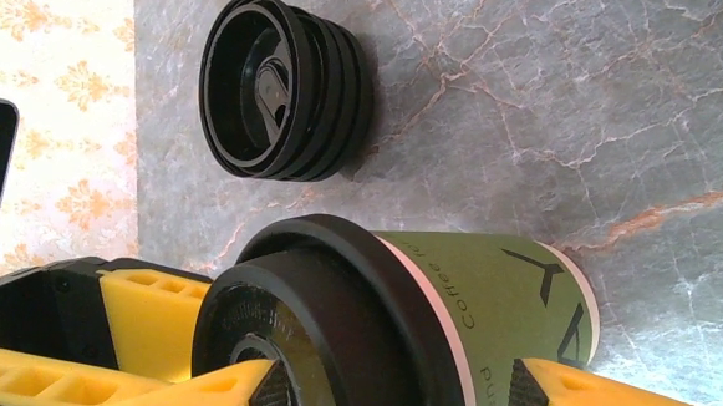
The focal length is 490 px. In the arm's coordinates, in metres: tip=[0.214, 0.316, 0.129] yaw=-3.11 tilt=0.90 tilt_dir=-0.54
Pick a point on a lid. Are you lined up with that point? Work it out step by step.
Lid: pixel (341, 326)
Going straight down, the gripper lands at: (397, 380)
Error right in the picture ≈ -0.007 m
Error up in the picture ≈ 0.011 m
Picture right, in the arm's axes = (cos(yaw), sin(yaw)) = (cos(-3.11), sin(-3.11)) = (-1.000, -0.032)
Picture up, in the arm's axes = (-sin(yaw), cos(yaw)) = (0.032, -1.000)
Move = error right × picture right + error up × picture up = -0.007 × (-1.000, -0.032) + 0.011 × (0.032, -1.000) = (0.007, -0.011) m
Goal = tip + move = (0.214, 0.316) + (0.007, -0.011) = (0.221, 0.305) m
Length of the move = √(0.007² + (-0.011)²) = 0.013 m
Lined up (within 0.02 m)? 0.013 < 0.02, so yes
